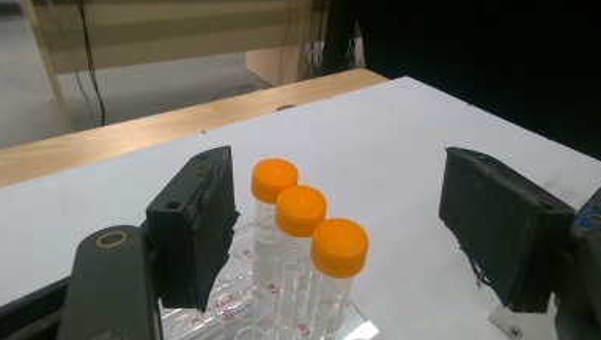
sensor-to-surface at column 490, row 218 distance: 8.5 centimeters
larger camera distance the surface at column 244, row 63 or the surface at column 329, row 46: the surface at column 244, row 63
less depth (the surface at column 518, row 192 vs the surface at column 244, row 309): the surface at column 518, row 192
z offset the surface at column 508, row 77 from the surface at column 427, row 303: 80.0 centimeters
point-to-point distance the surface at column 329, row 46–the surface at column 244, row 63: 110.4 centimeters
